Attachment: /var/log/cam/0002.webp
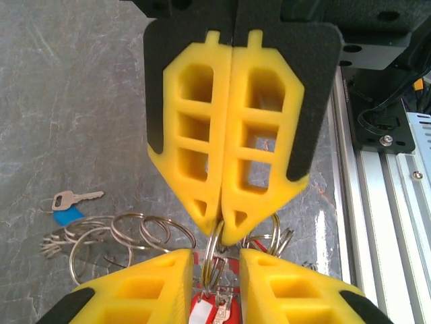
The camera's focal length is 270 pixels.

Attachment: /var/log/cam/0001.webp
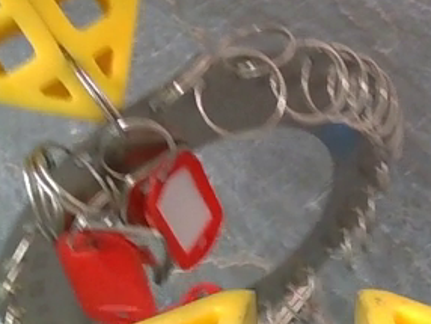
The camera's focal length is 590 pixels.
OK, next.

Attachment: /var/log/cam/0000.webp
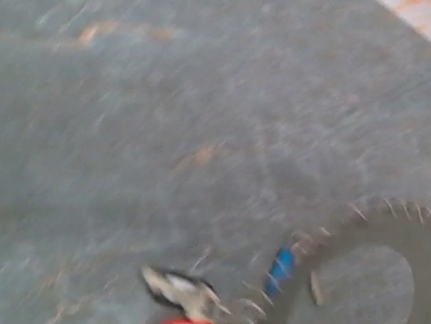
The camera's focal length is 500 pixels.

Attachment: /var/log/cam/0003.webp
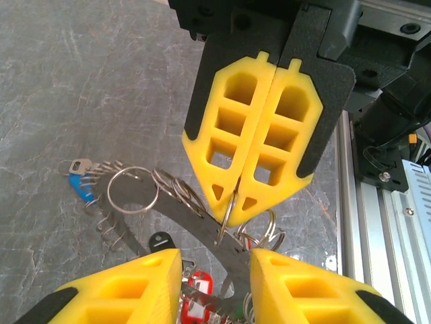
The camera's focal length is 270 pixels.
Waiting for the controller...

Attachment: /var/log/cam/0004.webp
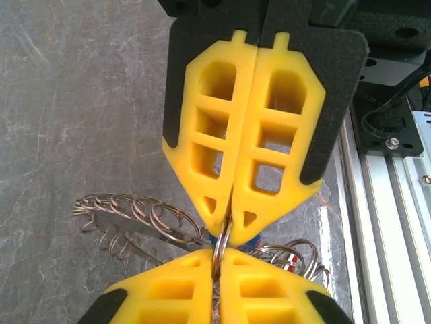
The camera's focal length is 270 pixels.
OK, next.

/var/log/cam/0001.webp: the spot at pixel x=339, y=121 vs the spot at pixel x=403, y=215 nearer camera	The spot at pixel x=339, y=121.
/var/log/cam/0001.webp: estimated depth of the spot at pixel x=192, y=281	29.9 cm.
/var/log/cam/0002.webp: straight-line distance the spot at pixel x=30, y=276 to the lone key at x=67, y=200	7.8 cm.
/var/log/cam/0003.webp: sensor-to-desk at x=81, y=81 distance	38.2 cm.
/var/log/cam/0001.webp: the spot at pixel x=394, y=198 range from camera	30.5 cm.
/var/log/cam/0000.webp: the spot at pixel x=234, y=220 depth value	36.1 cm.
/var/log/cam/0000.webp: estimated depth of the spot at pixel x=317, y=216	42.5 cm.
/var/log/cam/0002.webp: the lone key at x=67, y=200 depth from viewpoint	28.8 cm.
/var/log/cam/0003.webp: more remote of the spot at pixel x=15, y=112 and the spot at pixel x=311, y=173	The spot at pixel x=15, y=112.
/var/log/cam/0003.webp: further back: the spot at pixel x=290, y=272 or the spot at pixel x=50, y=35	The spot at pixel x=50, y=35.
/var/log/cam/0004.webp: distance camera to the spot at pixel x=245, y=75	7.3 cm.
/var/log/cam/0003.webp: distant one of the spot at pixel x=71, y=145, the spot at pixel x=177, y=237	The spot at pixel x=71, y=145.
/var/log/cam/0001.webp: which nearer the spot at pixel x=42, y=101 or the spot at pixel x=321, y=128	The spot at pixel x=42, y=101.
